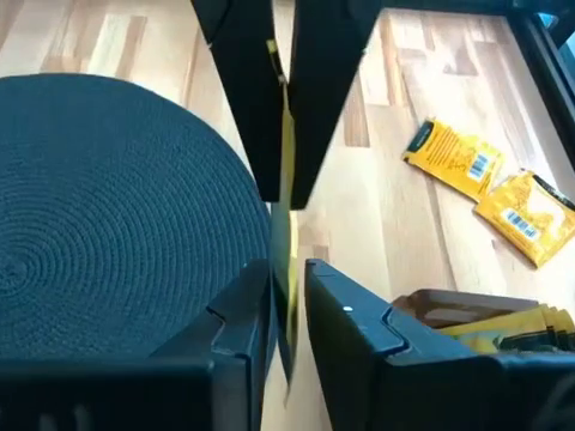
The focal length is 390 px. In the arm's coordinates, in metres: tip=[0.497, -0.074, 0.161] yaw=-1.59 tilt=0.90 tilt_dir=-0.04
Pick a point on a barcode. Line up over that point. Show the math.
Barcode: at (526, 228)
Where the gripper would land: (293, 279)
Error right in the image ≈ 0.209 m
Error up in the image ≈ 0.108 m
Image right, in the arm's axes = (cos(yaw), sin(yaw)) = (cos(-1.59), sin(-1.59)) = (-0.019, -1.000)
Image up, in the arm's axes = (-sin(yaw), cos(yaw)) = (1.000, -0.019)
Move = error right × image right + error up × image up = 0.209 × (-0.019, -1.000) + 0.108 × (1.000, -0.019) = (0.104, -0.211) m
New position = tip + move = (0.497, -0.074) + (0.104, -0.211) = (0.601, -0.285) m
Length of the move = √(0.104² + (-0.211)²) = 0.235 m
Lined up to begin with (within 0.02 m)? 0.235 ≥ 0.02, so no
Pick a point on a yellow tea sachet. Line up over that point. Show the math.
Yellow tea sachet: at (452, 155)
Where the gripper would land: (293, 279)
Error right in the image ≈ 0.165 m
Error up in the image ≈ 0.178 m
Image right, in the arm's axes = (cos(yaw), sin(yaw)) = (cos(-1.59), sin(-1.59)) = (-0.019, -1.000)
Image up, in the arm's axes = (-sin(yaw), cos(yaw)) = (1.000, -0.019)
Move = error right × image right + error up × image up = 0.165 × (-0.019, -1.000) + 0.178 × (1.000, -0.019) = (0.175, -0.168) m
New position = tip + move = (0.497, -0.074) + (0.175, -0.168) = (0.672, -0.242) m
Length of the move = √(0.175² + (-0.168)²) = 0.243 m
Lined up to begin with (within 0.02 m)? 0.243 ≥ 0.02, so no
